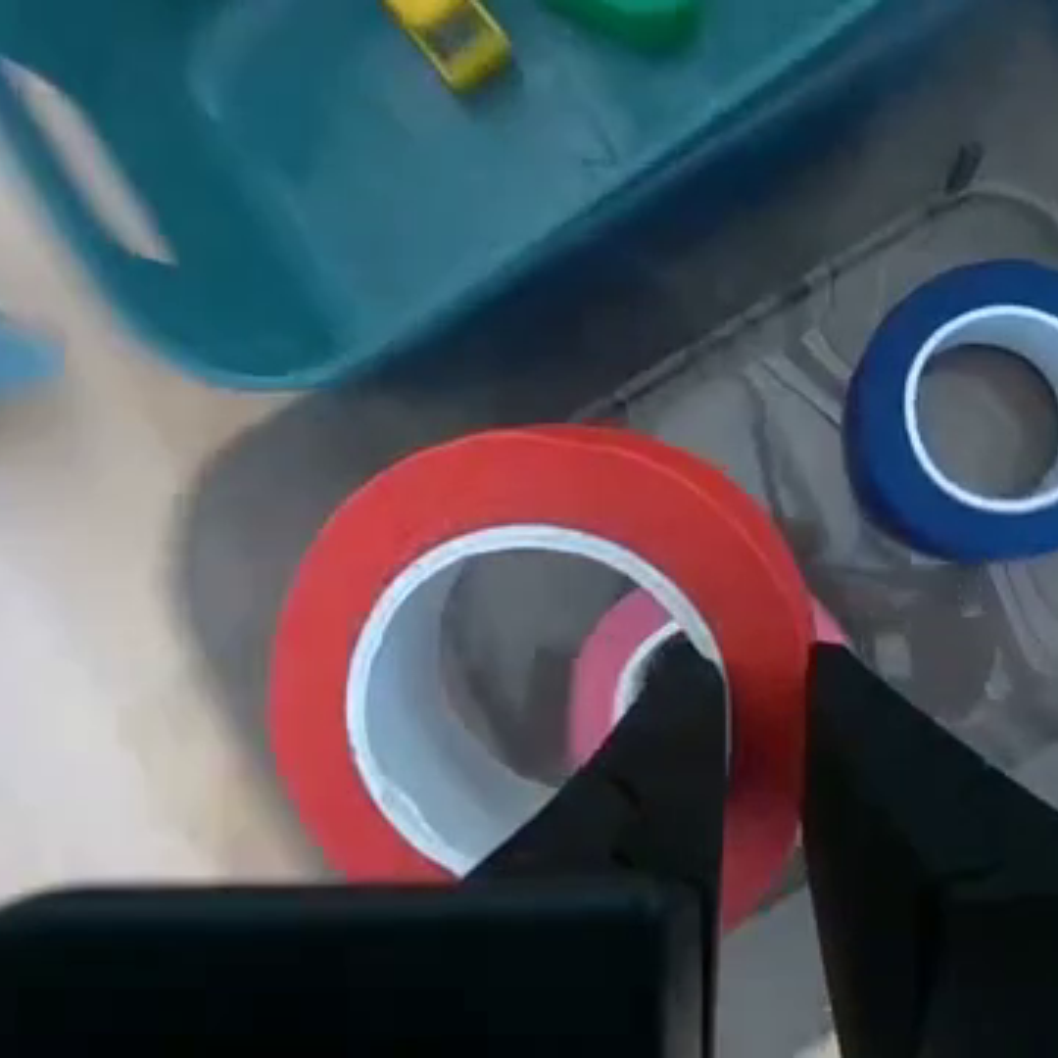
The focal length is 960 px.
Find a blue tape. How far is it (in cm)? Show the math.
Location: (1018, 307)
Edges: (1000, 263), (1000, 559)
Span in pixels = 559 - 263 = 296 px
Real span ≈ 6.0 cm
Depth = focal length · real span / span in pixels = 960 · 6.0 / 296 = 19.5 cm
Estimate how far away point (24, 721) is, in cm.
24.0
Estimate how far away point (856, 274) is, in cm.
22.2
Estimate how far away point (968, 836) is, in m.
0.064
